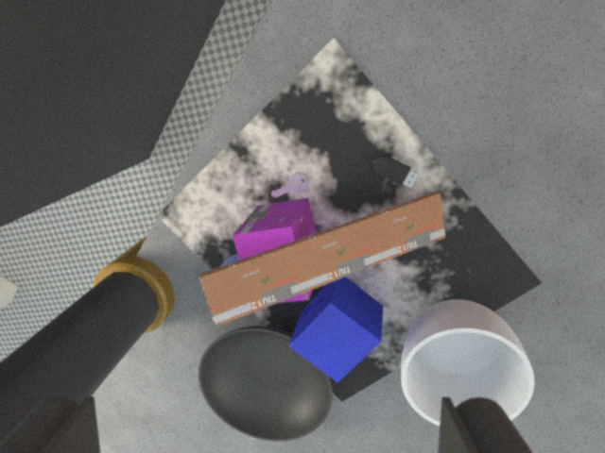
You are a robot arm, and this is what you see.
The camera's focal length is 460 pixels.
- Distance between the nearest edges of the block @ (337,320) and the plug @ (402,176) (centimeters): 11
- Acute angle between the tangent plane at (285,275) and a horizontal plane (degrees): 34
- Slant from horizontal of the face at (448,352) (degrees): 0
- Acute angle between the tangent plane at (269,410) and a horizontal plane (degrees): 39
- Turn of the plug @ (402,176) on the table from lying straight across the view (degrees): 24
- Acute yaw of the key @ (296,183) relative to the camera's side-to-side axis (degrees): 37
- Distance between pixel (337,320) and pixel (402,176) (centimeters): 14
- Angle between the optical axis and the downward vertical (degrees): 24
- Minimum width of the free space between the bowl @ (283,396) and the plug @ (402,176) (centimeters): 19
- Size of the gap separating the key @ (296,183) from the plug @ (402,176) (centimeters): 6
